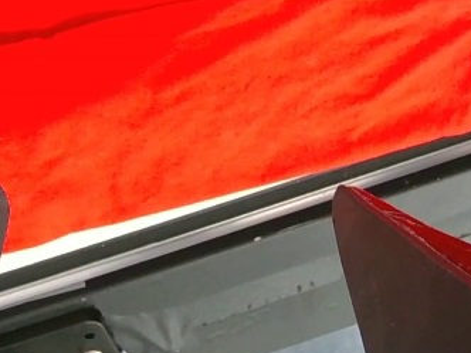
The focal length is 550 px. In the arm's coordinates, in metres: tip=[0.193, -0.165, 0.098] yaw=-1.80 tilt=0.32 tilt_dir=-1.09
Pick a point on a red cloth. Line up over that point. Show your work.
Red cloth: at (115, 2)
Spot straight below the gripper: (105, 52)
Error right in the picture ≈ 0.005 m
Error up in the picture ≈ 0.020 m
Picture right, in the arm's axes = (cos(yaw), sin(yaw)) = (cos(-1.80), sin(-1.80)) = (-0.227, -0.974)
Picture up, in the arm's axes = (-sin(yaw), cos(yaw)) = (0.974, -0.227)
Move = error right · picture right + error up · picture up = 0.005 · (-0.227, -0.974) + 0.020 · (0.974, -0.227) = (0.018, -0.009) m
Target = tip + move = (0.193, -0.165) + (0.018, -0.009) = (0.211, -0.174) m
Distance to move = √(0.018² + (-0.009)²) = 0.02012 m
Lined up to begin with (within 0.02 m)? 0.02012 ≥ 0.02, so no
